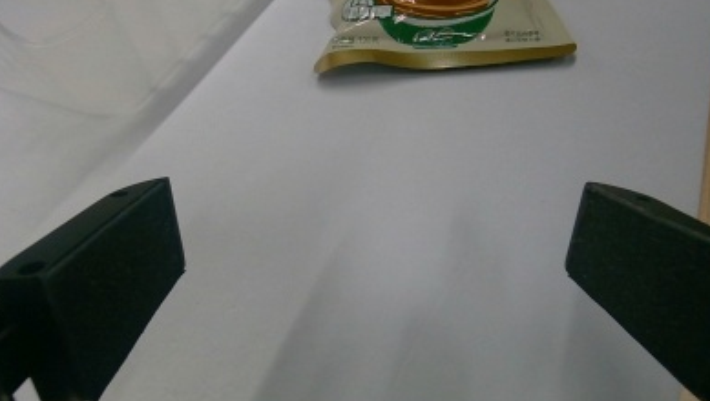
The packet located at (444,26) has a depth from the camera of 0.200 m.
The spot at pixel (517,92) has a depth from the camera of 0.186 m.
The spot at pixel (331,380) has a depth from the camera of 0.125 m.
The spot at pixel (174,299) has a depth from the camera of 0.146 m.
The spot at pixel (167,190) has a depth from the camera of 0.083 m.
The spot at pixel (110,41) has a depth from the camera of 0.185 m.
